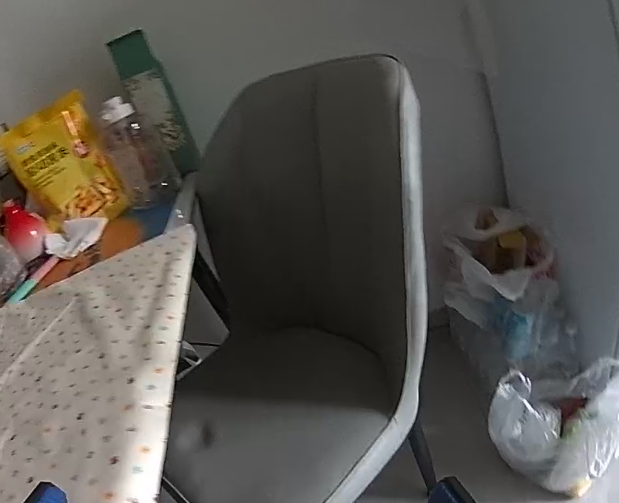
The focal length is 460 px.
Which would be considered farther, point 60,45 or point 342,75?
point 60,45

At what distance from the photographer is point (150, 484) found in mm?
276

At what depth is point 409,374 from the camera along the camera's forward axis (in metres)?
0.607

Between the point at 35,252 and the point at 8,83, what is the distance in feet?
1.599

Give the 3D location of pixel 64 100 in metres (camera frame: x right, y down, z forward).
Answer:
(-0.459, -0.322, 0.772)

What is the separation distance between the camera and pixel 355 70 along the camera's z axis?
636 mm

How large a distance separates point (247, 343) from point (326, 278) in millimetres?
215

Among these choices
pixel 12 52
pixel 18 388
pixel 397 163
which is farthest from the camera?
pixel 12 52

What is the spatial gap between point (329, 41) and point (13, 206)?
77.8cm

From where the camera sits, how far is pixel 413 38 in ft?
3.246

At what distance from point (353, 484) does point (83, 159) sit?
2.552ft

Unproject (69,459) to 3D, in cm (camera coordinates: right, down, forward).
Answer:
(-19.0, 16.0, 29.6)

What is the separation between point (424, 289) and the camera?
0.569m

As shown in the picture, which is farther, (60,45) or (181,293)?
(60,45)

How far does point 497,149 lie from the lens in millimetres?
1122

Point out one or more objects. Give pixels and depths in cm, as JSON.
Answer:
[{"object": "grey chair", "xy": [305, 305], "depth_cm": 85.6}]

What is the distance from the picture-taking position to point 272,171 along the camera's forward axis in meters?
0.779

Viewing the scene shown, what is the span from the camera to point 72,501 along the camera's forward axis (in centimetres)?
25.5
